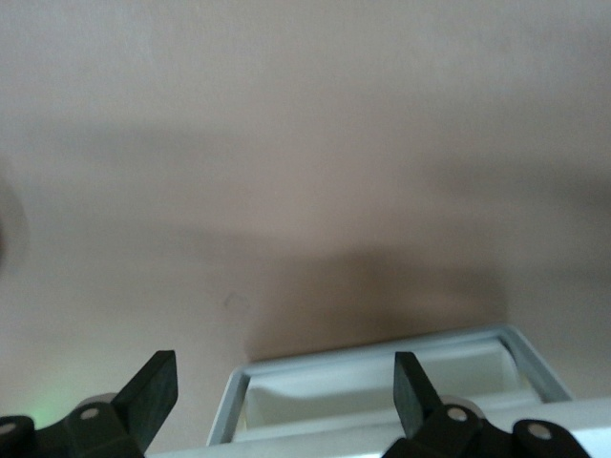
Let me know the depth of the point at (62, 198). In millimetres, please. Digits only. 343
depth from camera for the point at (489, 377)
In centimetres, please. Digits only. 35.2
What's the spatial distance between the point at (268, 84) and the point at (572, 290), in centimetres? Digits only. 33.0
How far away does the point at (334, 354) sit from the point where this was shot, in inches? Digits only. 14.8
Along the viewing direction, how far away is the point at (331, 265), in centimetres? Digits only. 34.9
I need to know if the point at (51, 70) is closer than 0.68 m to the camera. Yes
